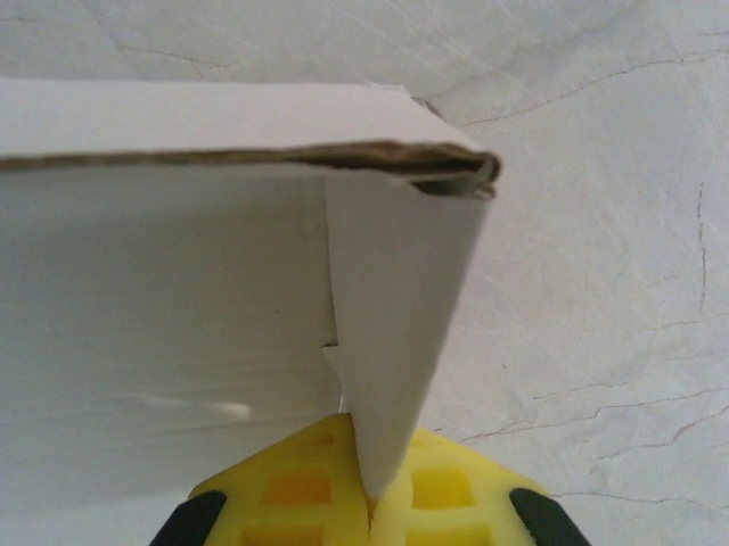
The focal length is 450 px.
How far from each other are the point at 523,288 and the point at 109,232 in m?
0.120

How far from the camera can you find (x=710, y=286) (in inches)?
6.24

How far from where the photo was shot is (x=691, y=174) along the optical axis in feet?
0.506

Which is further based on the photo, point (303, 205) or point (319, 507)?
point (303, 205)

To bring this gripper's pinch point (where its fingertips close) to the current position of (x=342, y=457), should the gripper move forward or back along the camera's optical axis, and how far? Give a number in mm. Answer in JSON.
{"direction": "back", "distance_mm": 19}

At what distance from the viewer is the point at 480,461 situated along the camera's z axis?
71mm

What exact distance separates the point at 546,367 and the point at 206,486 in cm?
11.5

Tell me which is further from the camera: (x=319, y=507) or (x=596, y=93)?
(x=596, y=93)

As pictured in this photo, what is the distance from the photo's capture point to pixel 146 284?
11.7cm

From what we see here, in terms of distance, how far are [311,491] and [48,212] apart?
96mm

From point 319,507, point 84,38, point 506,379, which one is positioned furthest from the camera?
point 506,379

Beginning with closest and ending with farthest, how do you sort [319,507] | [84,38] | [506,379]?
[319,507]
[84,38]
[506,379]

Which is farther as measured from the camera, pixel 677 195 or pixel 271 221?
pixel 677 195

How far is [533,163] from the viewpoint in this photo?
14.0 centimetres

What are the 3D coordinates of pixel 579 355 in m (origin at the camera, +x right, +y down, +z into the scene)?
(0.073, 0.027, 0.148)

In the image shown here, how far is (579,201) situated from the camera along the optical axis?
0.145 metres

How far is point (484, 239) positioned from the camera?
0.452ft

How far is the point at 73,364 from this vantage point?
4.49 inches

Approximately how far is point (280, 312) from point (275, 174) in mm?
38

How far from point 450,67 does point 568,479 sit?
0.456 feet

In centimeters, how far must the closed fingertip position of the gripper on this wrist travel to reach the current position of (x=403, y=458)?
2.3

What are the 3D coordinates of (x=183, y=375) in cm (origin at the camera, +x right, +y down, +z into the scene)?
(-4.7, 2.7, 12.0)

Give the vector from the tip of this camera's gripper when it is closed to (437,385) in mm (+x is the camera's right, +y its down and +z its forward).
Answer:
(23, -1, 44)

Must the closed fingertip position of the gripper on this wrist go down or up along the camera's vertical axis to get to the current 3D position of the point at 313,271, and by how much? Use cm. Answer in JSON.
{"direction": "up", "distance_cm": 3.6}

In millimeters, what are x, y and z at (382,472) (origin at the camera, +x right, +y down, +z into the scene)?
(3, 30, 67)

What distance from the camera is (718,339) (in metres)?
0.161

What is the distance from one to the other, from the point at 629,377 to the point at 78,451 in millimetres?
171
